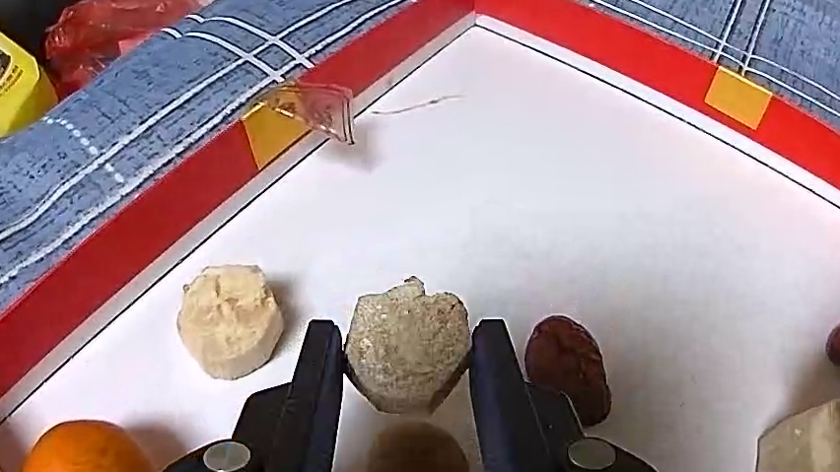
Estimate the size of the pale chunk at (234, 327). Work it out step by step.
Physical size ≈ 2.9 cm
Endpoints: (202, 271), (257, 368)
Size in pixels = √((257 − 202)² + (368 − 271)²) = 112 px
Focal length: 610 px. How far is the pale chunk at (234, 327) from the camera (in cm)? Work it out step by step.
Depth = focal length × physical size ÷ size in pixels = 610 × 2.9 ÷ 112 = 15.8 cm
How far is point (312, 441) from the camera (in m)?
0.083
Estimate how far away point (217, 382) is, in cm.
14.9
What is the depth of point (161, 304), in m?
0.164
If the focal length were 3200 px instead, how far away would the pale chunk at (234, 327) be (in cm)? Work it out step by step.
Depth = focal length × physical size ÷ size in pixels = 3200 × 2.9 ÷ 112 = 82.9 cm
